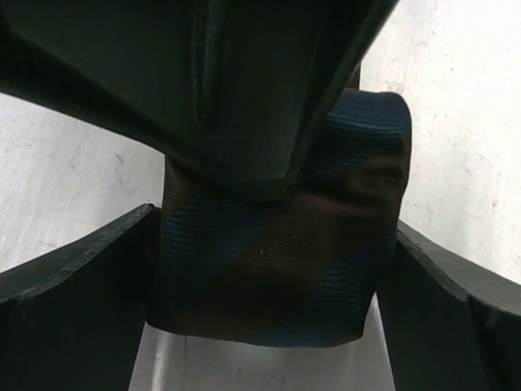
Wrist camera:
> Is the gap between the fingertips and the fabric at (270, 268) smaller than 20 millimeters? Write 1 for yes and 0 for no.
0
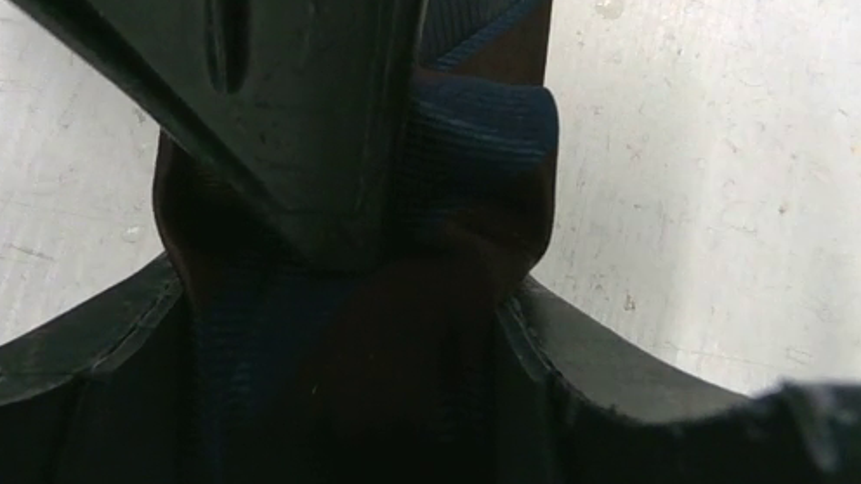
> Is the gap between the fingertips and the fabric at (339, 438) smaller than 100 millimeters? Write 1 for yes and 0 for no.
1
